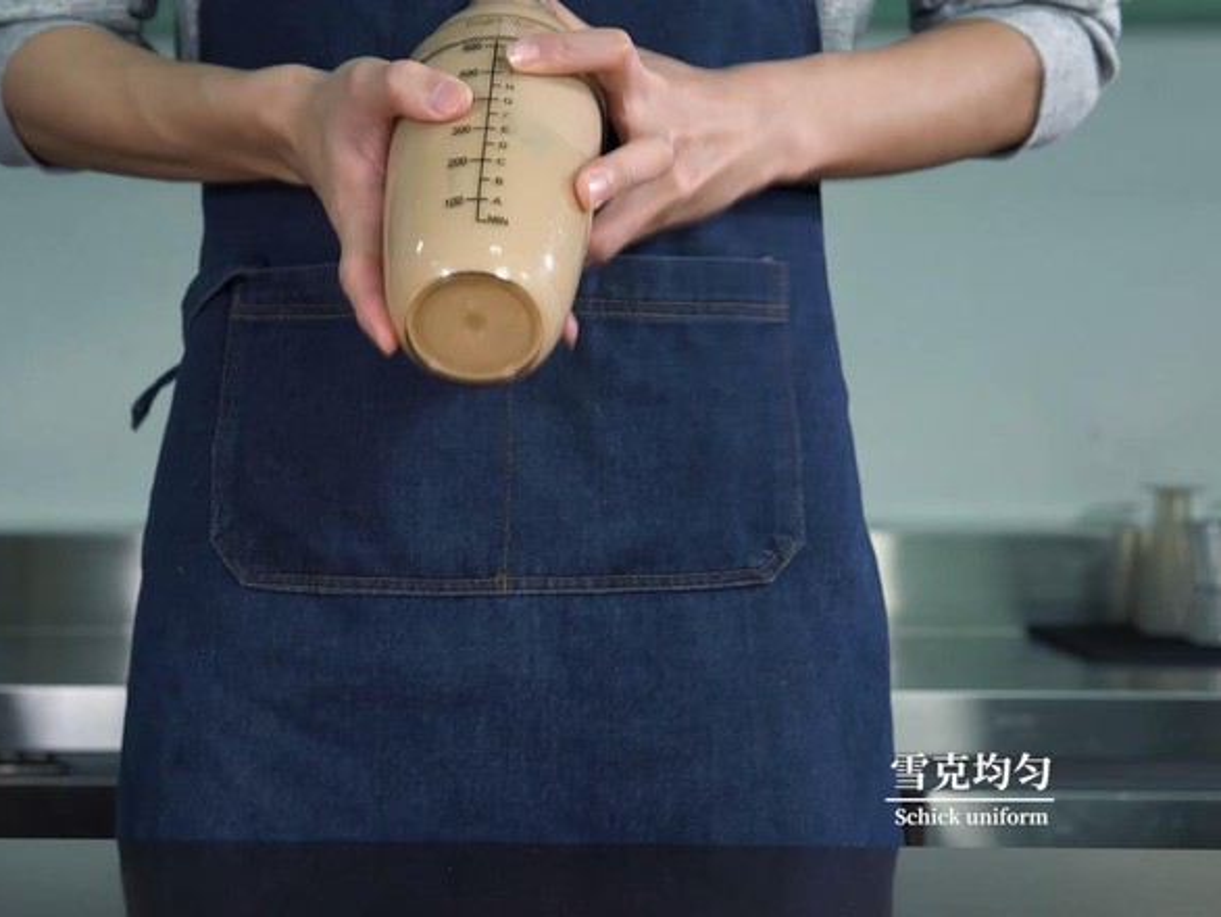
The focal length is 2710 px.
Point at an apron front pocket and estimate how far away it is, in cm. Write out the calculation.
Pixel: (515, 453)
Edges: (215, 461), (794, 428)
Apparent span = √((794 − 215)² + (461 − 428)²) = 580 px
Real span ≈ 29.5 cm
Depth = focal length × real span ÷ apparent span = 2710 × 29.5 ÷ 580 = 137.8 cm
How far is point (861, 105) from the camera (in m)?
1.317
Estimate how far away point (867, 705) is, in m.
1.401
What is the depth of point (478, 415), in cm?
136.8
